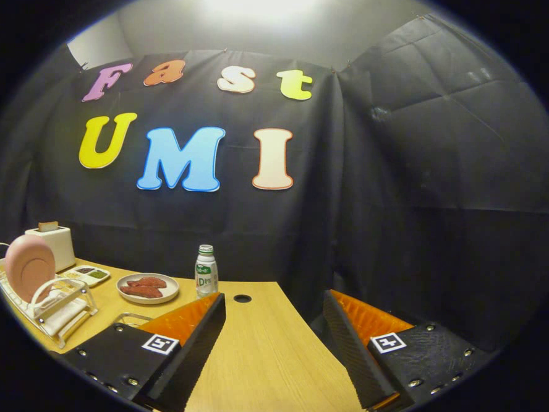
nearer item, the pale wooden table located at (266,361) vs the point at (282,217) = pale wooden table located at (266,361)
